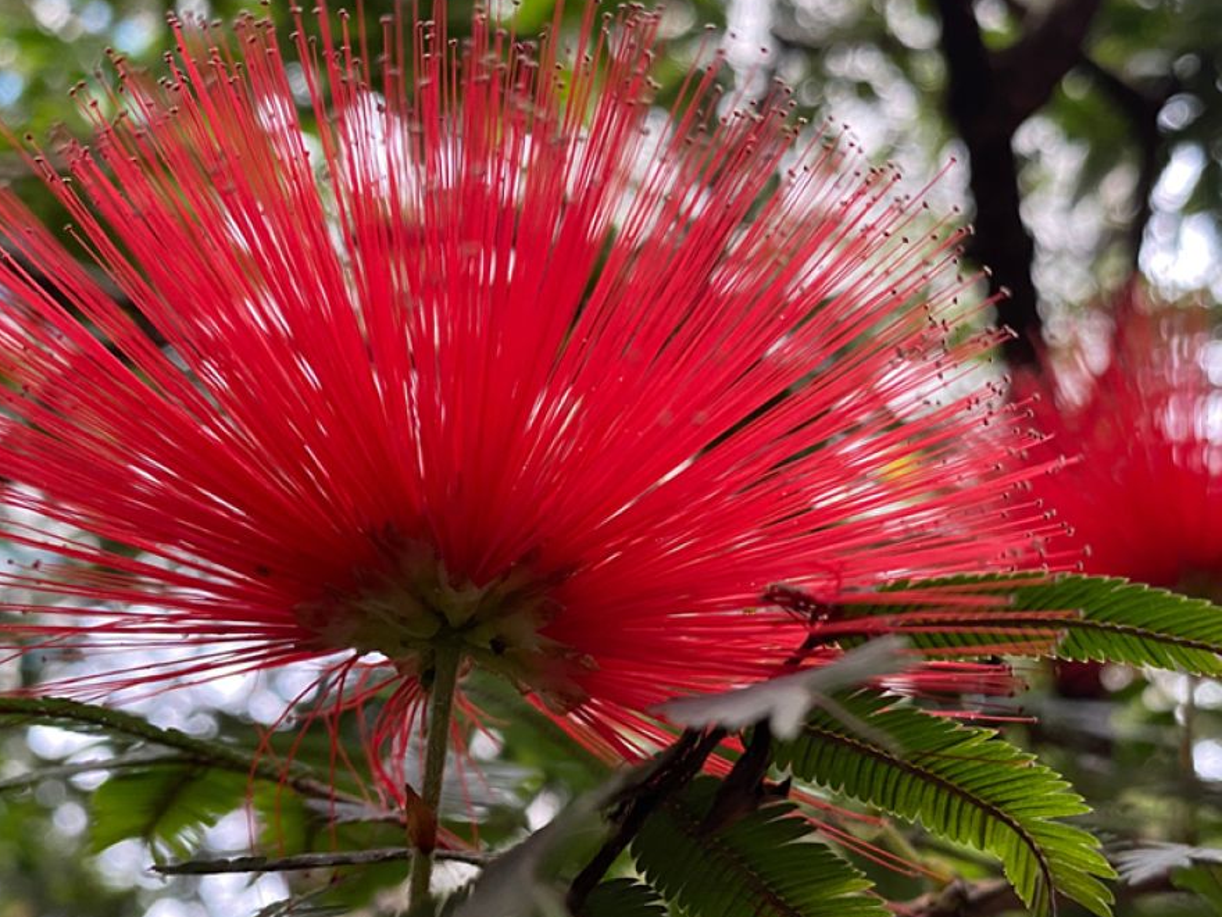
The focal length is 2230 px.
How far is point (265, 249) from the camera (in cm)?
14.0
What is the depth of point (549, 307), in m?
0.138
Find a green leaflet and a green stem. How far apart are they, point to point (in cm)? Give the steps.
Green leaflet: at (958, 795), depth ≈ 12.8 cm
Green stem: at (436, 756), depth ≈ 13.3 cm
Offset across the image ≈ 3.0 cm
Depth offset = 13.3 - 12.8 = 0.5 cm
Straight-line distance = √(offset across the image² + depth offset²) = √(3.0² + 0.5²) = 3.0 cm
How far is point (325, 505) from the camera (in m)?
0.140
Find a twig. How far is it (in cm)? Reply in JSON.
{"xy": [308, 862], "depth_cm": 13.0}
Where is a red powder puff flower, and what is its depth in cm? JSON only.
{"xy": [438, 373], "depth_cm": 13.7}
